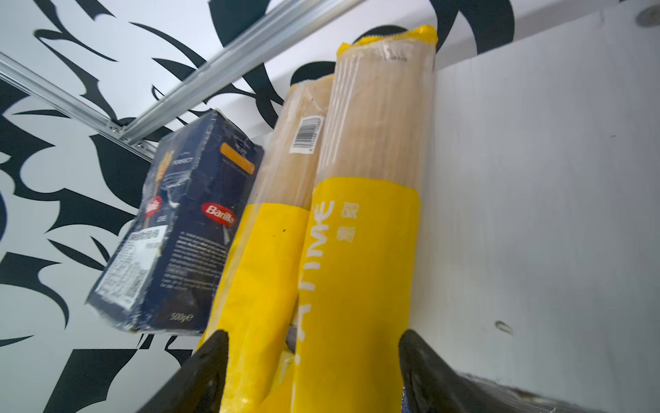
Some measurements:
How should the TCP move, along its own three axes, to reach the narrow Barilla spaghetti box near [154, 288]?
12.3 cm to the left / 4.5 cm down / 7.3 cm forward
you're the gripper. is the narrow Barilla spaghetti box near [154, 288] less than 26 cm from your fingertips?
yes
